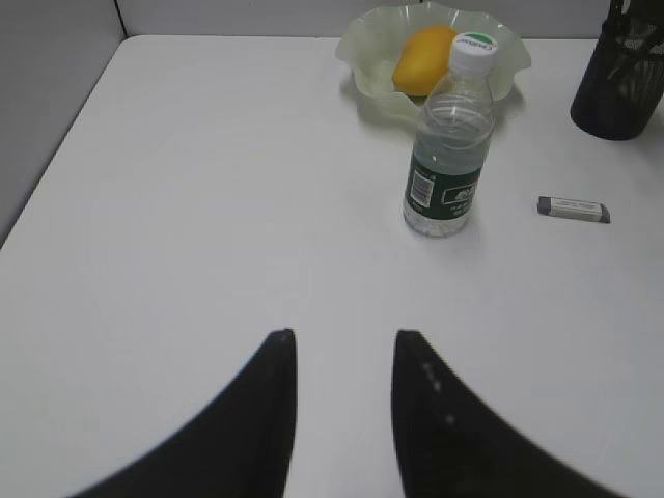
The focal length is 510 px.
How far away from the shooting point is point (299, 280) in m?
0.423

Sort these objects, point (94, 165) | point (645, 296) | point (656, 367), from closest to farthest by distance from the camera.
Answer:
point (656, 367) → point (645, 296) → point (94, 165)

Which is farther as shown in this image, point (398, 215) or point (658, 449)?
point (398, 215)

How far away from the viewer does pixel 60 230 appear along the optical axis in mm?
458

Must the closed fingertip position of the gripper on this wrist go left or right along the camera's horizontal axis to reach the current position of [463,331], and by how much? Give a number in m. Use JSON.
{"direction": "right", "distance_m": 0.098}

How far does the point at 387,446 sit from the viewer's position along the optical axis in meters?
0.336

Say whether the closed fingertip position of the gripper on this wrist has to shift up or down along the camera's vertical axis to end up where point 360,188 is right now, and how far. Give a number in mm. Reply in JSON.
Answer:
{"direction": "up", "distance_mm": 77}

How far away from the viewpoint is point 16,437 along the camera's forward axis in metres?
0.339

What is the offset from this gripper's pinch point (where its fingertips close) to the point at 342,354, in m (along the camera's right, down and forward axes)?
(0.005, 0.056, 0.259)

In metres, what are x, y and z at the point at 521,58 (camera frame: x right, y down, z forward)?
(0.206, -0.188, 0.560)

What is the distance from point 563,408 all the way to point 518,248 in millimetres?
142

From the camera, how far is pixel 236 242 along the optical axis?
1.478ft

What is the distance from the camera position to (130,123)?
0.562m

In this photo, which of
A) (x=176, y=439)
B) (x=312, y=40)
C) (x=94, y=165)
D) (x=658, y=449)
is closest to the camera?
(x=176, y=439)

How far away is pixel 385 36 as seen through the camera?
62.7 centimetres

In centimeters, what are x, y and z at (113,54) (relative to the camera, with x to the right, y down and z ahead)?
(-27.8, -22.5, 65.6)

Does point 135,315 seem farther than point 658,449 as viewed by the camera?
Yes

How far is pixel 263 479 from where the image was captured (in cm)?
7.8

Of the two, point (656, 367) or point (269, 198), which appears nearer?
point (656, 367)

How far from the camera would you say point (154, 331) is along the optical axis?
39.1 centimetres

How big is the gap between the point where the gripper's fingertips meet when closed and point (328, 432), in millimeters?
243

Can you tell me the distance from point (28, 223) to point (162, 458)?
469mm

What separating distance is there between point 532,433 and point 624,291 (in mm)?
154

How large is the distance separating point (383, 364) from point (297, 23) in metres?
0.486

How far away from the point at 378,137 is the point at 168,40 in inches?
13.06

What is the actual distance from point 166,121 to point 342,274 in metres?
0.283

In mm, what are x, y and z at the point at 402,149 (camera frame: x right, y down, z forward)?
(74, -85, 535)
